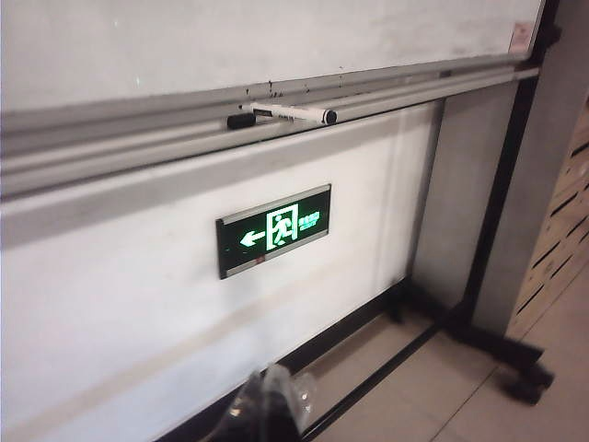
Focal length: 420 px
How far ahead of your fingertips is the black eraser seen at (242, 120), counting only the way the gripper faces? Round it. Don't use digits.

Sixteen inches.

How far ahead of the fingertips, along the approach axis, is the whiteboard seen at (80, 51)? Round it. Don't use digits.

Thirteen inches.

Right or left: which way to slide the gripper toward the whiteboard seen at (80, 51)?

Left.

